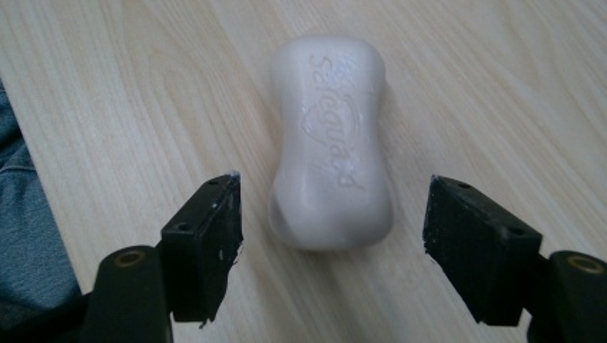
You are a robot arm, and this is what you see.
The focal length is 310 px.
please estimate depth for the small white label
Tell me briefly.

The camera can't see the small white label from here.

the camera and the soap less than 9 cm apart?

no

